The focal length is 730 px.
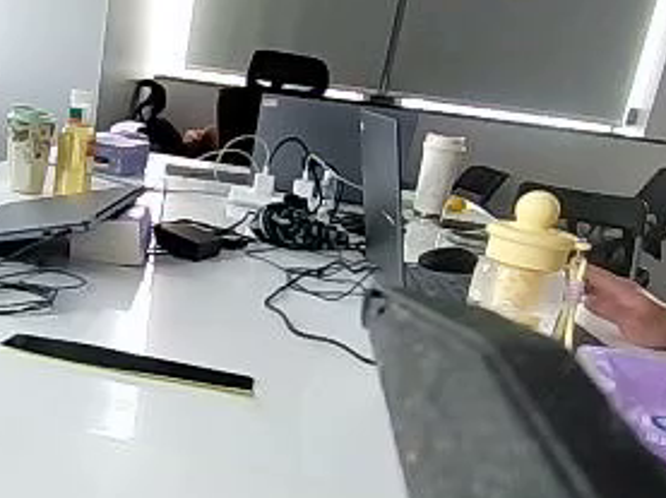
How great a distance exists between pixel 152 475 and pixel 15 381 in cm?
15.4

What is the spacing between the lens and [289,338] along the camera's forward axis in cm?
74.3

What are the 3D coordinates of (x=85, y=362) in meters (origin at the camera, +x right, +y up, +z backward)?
(-0.203, -0.094, -0.576)

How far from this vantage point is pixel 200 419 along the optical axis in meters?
0.53

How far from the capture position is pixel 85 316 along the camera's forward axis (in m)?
0.69

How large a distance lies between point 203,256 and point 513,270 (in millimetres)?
434

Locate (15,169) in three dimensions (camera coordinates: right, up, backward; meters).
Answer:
(-0.533, 0.136, -1.161)

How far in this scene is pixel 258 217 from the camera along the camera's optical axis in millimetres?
1135

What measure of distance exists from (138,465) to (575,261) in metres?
0.42

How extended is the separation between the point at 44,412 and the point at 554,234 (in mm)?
448

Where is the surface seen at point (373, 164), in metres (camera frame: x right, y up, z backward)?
(0.048, 0.105, -0.943)

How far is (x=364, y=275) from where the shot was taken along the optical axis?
40.58 inches

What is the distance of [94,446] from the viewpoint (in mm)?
458

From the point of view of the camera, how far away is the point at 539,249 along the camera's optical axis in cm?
67.1

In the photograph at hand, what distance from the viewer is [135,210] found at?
0.92 metres

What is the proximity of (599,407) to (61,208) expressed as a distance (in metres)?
0.92

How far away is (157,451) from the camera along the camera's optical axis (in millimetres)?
470
